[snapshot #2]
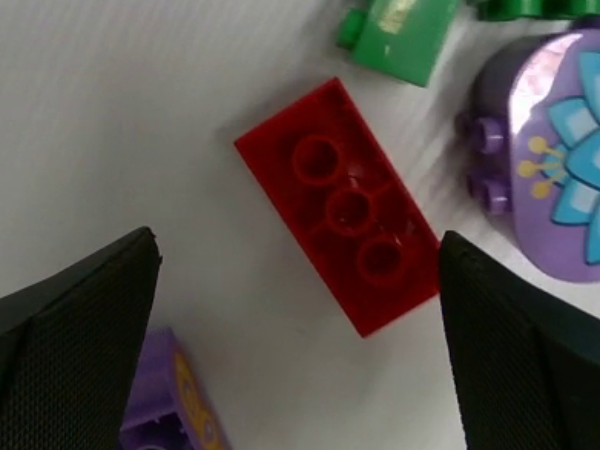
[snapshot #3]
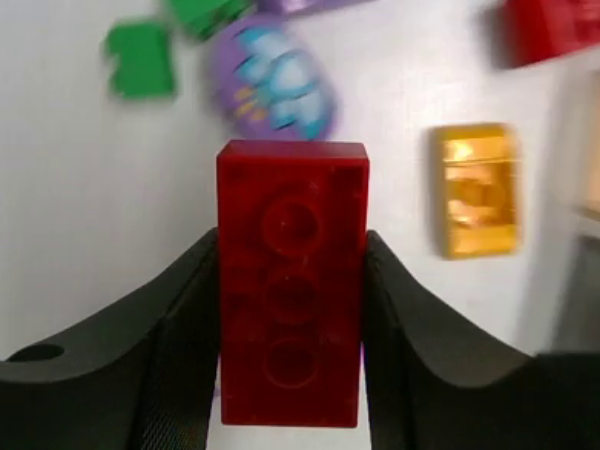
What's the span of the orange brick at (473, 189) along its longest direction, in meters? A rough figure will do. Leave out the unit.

0.06

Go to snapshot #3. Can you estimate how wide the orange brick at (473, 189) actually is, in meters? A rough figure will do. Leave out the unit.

0.04

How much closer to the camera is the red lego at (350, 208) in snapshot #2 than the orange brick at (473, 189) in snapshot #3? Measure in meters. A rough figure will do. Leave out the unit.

0.11

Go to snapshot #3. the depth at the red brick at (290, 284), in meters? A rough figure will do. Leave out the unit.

0.13

